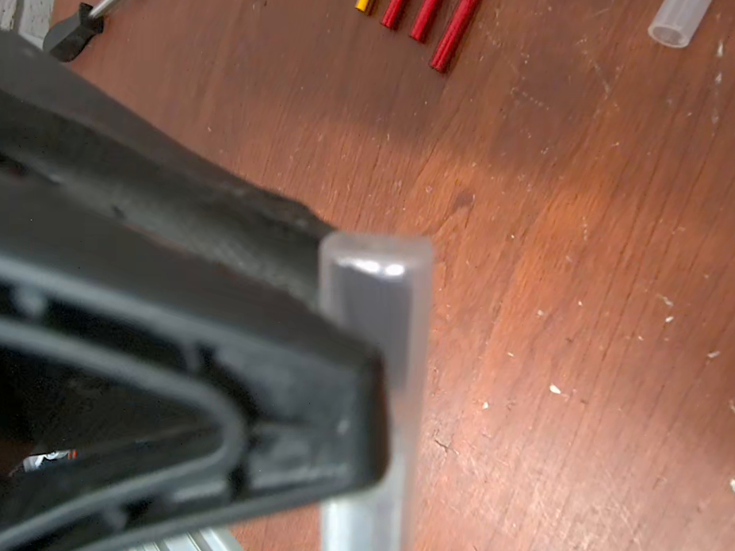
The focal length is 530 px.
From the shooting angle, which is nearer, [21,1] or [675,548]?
[675,548]

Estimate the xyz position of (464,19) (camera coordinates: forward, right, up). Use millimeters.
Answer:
(220, 39, 96)

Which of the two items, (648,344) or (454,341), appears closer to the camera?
(648,344)

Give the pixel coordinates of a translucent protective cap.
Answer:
(380, 293)

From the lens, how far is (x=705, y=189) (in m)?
0.16

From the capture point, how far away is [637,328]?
17.2 cm

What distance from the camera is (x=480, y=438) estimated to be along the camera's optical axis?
203mm

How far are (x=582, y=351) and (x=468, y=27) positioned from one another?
0.426 ft

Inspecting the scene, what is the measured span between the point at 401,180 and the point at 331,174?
4.4cm

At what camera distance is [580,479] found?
0.18 meters

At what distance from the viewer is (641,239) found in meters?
0.17

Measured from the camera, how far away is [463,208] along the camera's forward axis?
0.22m

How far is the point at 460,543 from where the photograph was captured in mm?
204

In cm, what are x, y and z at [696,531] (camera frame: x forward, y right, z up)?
(15.6, 9.7, -7.1)

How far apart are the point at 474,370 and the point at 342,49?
162 millimetres

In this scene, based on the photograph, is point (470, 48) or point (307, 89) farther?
point (307, 89)

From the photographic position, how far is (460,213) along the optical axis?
21.8 cm

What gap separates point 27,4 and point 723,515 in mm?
706
